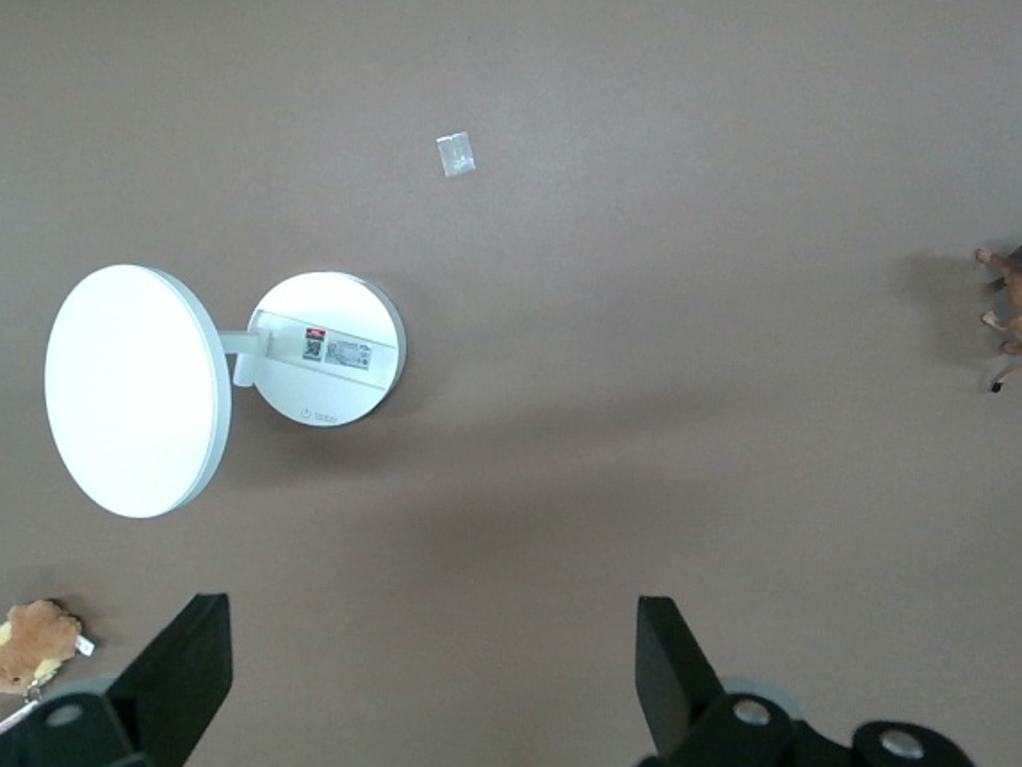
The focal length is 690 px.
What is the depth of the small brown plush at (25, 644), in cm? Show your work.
Real size ≈ 6.0 cm
Endpoints: (5, 621), (53, 676)
Size in pixels = √((53 − 5)² + (676 − 621)²) = 73 px
Depth = focal length × real size / size in pixels = 690 × 6.0 / 73 = 56.7 cm
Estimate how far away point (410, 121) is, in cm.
52.6
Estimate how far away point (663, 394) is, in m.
0.543
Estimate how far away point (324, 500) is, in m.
0.565
